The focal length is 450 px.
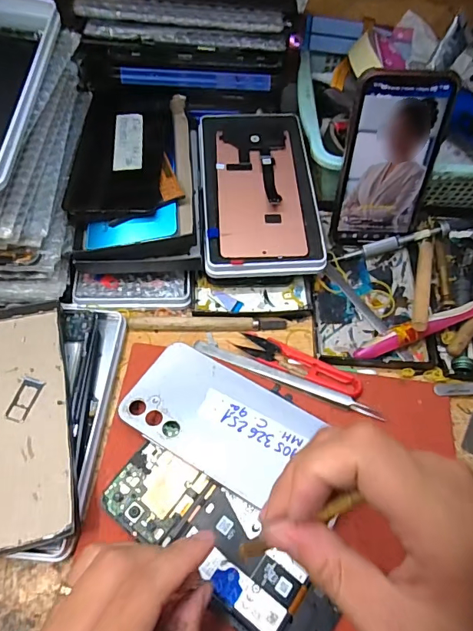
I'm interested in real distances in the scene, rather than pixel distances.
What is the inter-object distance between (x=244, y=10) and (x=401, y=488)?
0.389m

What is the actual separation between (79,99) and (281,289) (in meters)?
0.247

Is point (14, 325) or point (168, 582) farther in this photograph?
point (14, 325)

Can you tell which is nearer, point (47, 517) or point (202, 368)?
point (47, 517)

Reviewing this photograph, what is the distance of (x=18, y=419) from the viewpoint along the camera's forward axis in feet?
1.032

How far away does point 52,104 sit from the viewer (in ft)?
1.156

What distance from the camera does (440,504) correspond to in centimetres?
15.6

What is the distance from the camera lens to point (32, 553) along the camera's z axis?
280 mm

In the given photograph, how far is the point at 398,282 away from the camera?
40.7cm

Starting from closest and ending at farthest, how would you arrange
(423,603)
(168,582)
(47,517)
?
(423,603) < (168,582) < (47,517)

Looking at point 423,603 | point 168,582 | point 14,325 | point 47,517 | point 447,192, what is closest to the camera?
point 423,603

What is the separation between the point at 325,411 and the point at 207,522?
11.6 cm

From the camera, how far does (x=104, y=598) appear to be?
0.198 m

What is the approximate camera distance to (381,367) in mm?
367

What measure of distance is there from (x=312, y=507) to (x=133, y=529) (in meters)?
0.165

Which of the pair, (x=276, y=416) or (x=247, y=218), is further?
(x=247, y=218)

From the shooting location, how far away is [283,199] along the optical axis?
39.3 centimetres

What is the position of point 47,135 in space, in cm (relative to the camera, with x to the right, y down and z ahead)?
(-14.5, -13.8, 34.5)

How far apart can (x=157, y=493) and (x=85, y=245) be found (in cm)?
19.7

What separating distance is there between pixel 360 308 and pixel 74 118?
0.296 m

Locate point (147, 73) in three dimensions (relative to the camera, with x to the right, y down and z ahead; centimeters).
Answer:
(-8.2, -22.4, 41.5)

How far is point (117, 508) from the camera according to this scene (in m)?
0.296

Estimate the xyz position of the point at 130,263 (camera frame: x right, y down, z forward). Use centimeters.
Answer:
(-8.7, -4.3, 37.1)
